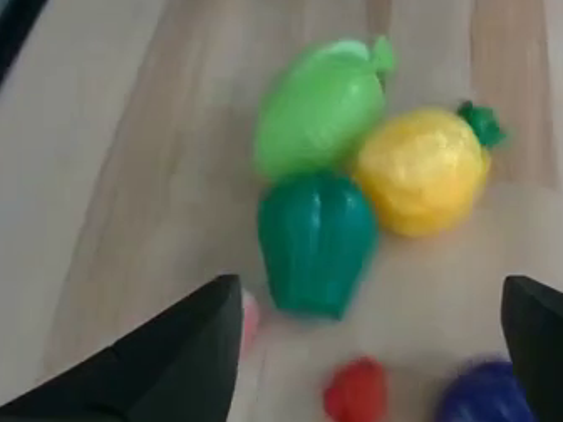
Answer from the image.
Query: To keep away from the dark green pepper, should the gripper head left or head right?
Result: right
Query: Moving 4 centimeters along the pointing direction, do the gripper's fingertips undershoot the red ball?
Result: yes
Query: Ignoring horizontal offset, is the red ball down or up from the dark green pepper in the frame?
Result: down
